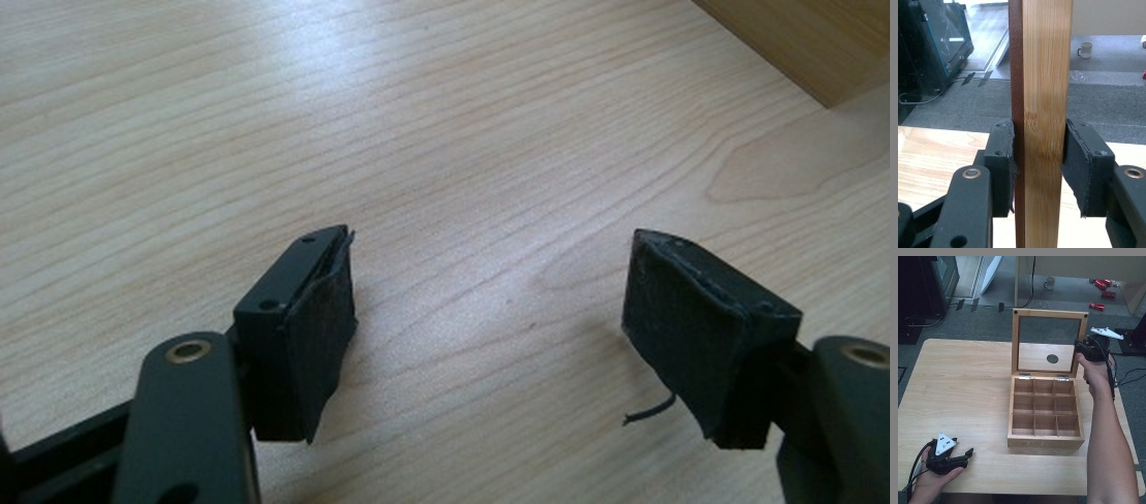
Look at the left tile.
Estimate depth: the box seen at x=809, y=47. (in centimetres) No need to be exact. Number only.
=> 15
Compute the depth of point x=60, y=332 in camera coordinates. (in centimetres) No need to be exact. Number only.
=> 10
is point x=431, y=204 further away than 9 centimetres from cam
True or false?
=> True.
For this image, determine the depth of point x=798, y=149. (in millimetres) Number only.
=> 139
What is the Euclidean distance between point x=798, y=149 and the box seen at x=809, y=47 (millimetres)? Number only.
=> 36
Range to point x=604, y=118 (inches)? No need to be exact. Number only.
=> 6
